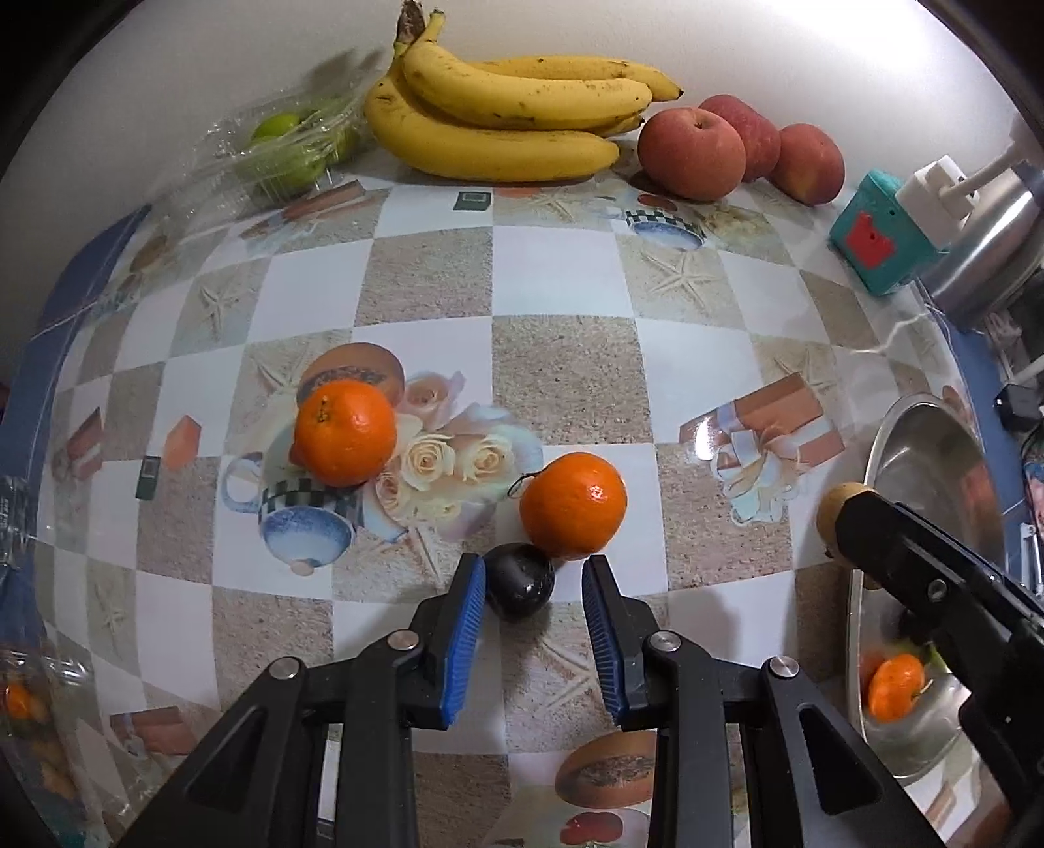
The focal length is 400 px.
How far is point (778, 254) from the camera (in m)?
0.206
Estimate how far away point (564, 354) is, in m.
0.170
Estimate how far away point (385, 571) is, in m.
0.143
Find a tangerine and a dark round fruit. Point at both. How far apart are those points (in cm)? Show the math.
Tangerine: pixel (574, 505), depth ≈ 12.0 cm
Dark round fruit: pixel (520, 575), depth ≈ 12.5 cm
Difference in the image plane ≈ 2.9 cm
Depth difference = 12.5 - 12.0 = 0.5 cm
Distance = sqrt(difference in the image plane^2 + depth difference^2) = sqrt(2.9^2 + 0.5^2) = 2.9 cm
